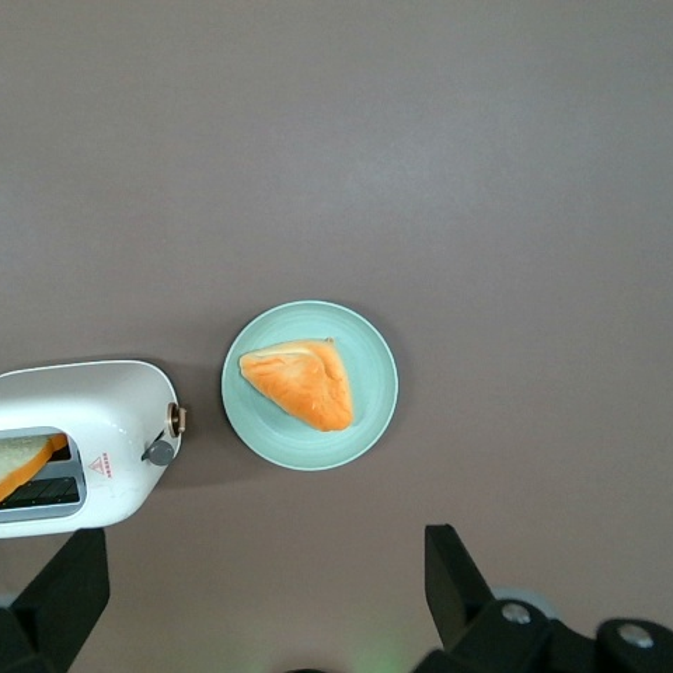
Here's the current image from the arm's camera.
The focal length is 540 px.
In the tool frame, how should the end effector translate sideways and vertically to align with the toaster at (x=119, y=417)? Left 0.161 meters / down 0.062 meters.
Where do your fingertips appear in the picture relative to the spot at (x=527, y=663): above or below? Above.
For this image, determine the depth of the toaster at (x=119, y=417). Approx. 0.491 meters.
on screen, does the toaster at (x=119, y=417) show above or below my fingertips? Above.
